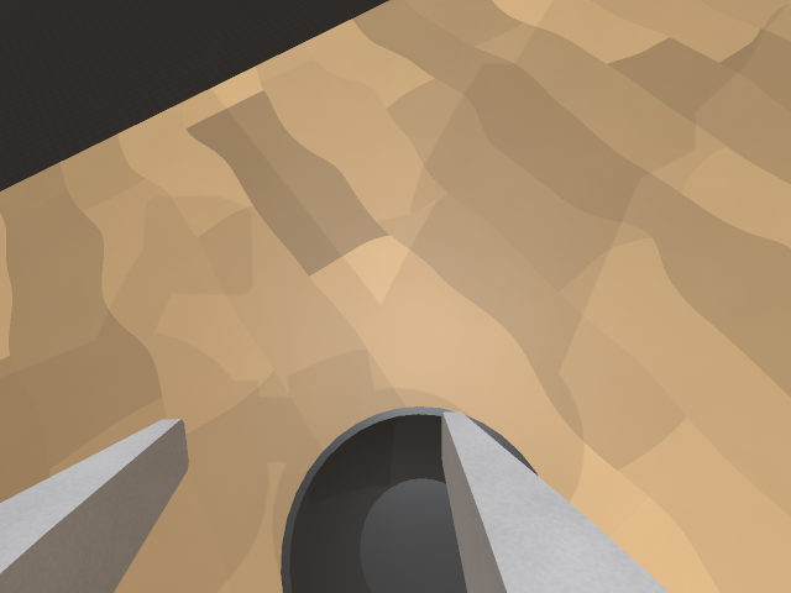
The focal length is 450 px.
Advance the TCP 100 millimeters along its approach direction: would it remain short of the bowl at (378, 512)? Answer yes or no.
No
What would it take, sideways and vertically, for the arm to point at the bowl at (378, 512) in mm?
15 right / 64 down
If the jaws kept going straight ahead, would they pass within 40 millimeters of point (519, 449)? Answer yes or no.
No
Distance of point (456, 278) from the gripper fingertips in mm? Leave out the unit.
139
